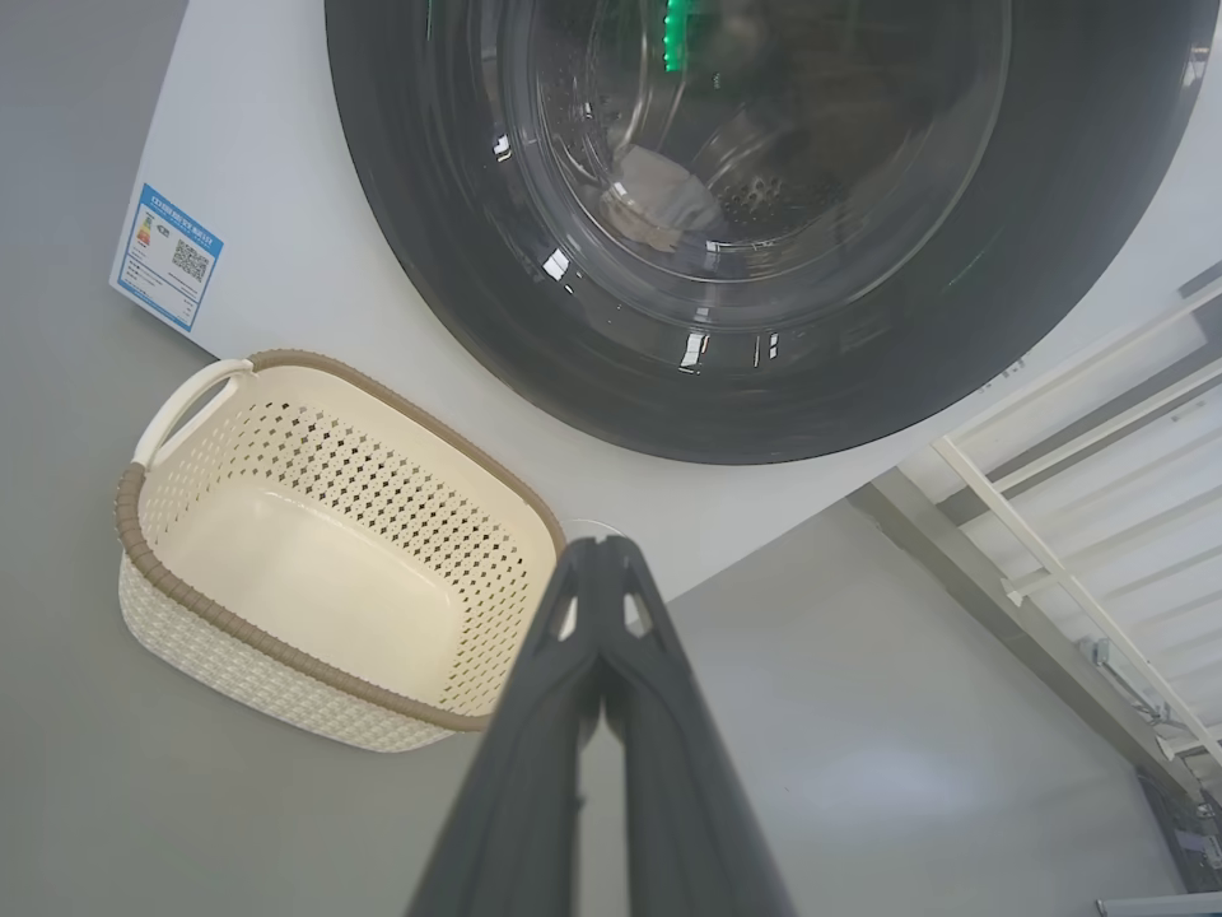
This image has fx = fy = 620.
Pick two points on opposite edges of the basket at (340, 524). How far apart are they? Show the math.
True span ~ 23.0 cm
Opposite edges: (251, 705), (403, 400)
Span in the image = sqrt((403 - 251)**2 + (705 - 400)**2) = 341 px
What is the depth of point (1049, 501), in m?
1.322
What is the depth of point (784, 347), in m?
0.429
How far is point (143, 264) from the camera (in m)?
0.470
